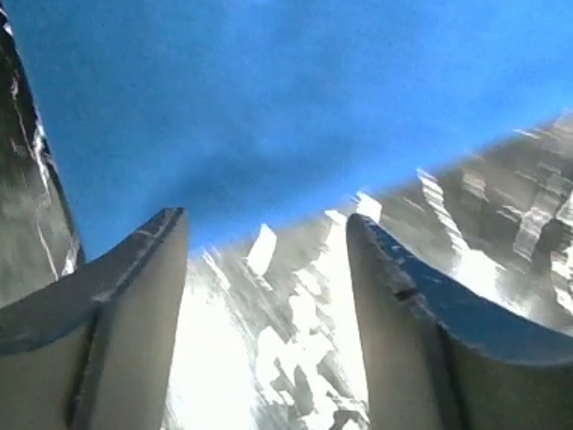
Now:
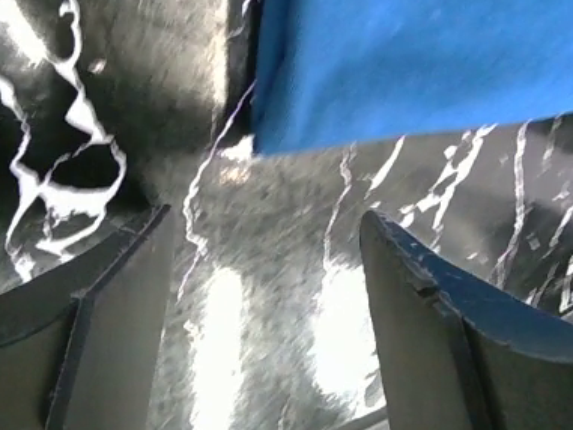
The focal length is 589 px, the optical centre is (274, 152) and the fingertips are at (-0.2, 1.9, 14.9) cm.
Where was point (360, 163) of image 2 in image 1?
[228, 261]
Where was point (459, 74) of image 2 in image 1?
[309, 159]
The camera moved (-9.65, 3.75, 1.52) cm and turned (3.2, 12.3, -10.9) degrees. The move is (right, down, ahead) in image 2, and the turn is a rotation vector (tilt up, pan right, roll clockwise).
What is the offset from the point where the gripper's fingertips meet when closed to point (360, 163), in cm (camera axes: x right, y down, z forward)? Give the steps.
Match in image 1: (228, 261)
Lens distortion: small
Without the rotation = (228, 261) rotated by (-3.2, -12.3, 10.9) degrees = (71, 277)
Disparity in x = 71 - 360 = -289 px
Pixels from centre = 71 - 274 = -203 px
Depth = (focal length * move right - pixels from centre * move ahead) / disparity = (589 * (-9.65) - (-203) * 1.52) / (-289) = (-5683.85 - (-308.56)) / (-289) = -5375.29 / (-289) = 18.6 cm
Right of the camera = (x - centre x) * depth / focal length = (360 - 274) * 18.6 / 589 = 2.7 cm
Down from the camera = (y - centre y) * depth / focal length = (163 - 152) * 18.6 / 589 = 0.3 cm
Offset = (right, down, depth) - fingertips = (2.7, 0.3, 18.6) - (-0.2, 1.9, 14.9) = (2.9, -1.6, 3.7) cm
Between the fingers? no
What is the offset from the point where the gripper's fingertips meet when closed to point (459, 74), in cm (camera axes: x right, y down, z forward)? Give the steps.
Match in image 1: (309, 159)
Lens distortion: small
Without the rotation = (309, 159) rotated by (-3.2, -12.3, 10.9) degrees = (177, 187)
Disparity in x = 177 - 459 = -282 px
Pixels from centre = 177 - 274 = -97 px
Depth = (focal length * move right - pixels from centre * move ahead) / disparity = (589 * (-9.65) - (-97) * 1.52) / (-282) = (-5683.85 - (-147.44)) / (-282) = -5536.41 / (-282) = 19.6 cm
Right of the camera = (x - centre x) * depth / focal length = (459 - 274) * 19.6 / 589 = 6.2 cm
Down from the camera = (y - centre y) * depth / focal length = (74 - 152) * 19.6 / 589 = -2.6 cm
Offset = (right, down, depth) - fingertips = (6.2, -2.6, 19.6) - (-0.2, 1.9, 14.9) = (6.4, -4.5, 4.7) cm
Between the fingers? no
